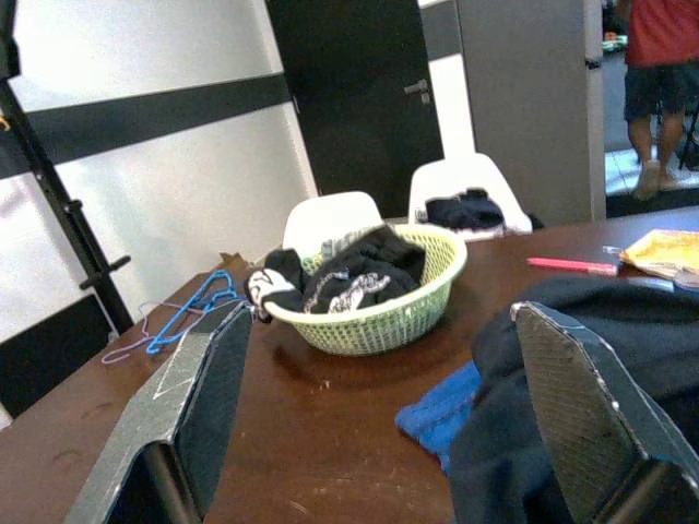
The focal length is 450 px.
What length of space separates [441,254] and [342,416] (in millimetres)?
311

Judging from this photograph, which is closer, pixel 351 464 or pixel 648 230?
pixel 351 464

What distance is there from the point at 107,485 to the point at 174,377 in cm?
1.9

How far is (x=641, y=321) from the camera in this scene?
306 millimetres

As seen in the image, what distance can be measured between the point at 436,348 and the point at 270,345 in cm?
27.0

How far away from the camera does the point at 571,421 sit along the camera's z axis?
0.276 feet

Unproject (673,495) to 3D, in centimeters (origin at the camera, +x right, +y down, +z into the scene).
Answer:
(4.8, 3.6, 6.7)

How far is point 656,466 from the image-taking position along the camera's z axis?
0.215 feet

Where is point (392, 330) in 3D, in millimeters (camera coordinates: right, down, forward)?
(51, 89, 560)

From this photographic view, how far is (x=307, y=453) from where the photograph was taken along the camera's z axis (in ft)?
1.534

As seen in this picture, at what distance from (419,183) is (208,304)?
776 mm

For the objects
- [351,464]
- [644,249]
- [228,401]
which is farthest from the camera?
[644,249]

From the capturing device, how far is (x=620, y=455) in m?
0.070

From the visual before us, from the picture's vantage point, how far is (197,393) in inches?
2.97

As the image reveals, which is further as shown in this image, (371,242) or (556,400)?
(371,242)

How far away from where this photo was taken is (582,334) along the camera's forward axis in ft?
0.288

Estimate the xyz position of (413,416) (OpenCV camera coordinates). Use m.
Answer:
(0.064, 0.164, 0.466)

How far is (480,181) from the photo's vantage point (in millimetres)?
1388

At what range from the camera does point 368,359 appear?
602 mm

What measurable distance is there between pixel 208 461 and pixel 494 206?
120.9 cm

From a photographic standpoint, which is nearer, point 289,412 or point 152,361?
point 289,412

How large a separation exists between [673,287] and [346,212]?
0.731 m

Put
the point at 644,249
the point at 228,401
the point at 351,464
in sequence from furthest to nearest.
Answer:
the point at 644,249
the point at 351,464
the point at 228,401
